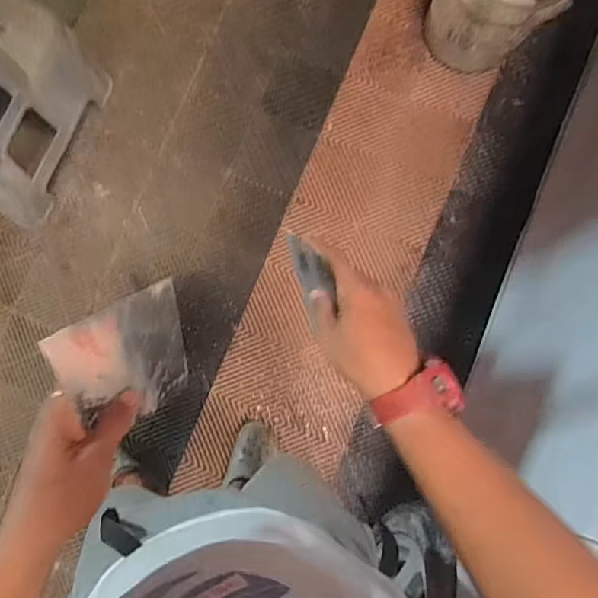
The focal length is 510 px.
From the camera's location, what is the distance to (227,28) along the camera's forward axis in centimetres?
157.2

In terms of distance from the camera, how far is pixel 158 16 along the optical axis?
1.545 m

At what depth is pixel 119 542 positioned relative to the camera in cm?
52.7

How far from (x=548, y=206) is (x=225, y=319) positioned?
810 mm

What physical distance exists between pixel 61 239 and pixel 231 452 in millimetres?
781

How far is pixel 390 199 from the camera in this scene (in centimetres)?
155.1

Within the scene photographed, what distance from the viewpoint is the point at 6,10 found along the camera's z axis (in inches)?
45.93

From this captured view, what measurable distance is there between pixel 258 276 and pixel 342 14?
2.698ft

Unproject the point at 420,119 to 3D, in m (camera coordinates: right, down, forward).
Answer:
(0.333, -0.512, 1.593)

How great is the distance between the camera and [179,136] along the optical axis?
1495 mm

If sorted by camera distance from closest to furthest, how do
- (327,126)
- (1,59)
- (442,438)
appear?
(442,438)
(1,59)
(327,126)

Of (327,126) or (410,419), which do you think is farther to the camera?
(327,126)

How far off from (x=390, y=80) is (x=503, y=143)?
0.365m

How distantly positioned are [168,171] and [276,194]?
0.320 m

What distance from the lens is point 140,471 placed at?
50.85 inches

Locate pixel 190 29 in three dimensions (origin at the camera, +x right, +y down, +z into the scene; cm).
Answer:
(-33.6, -80.6, 155.8)

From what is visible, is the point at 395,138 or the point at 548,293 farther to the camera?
the point at 395,138

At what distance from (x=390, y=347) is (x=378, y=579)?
0.217 m

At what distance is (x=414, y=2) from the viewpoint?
164.3 centimetres

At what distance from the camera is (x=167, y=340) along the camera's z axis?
44.5 cm

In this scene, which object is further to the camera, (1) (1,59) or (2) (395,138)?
(2) (395,138)

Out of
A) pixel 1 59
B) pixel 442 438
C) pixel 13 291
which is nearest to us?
pixel 442 438

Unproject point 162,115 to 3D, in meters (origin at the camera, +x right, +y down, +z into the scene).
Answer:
(-0.405, -0.534, 1.490)
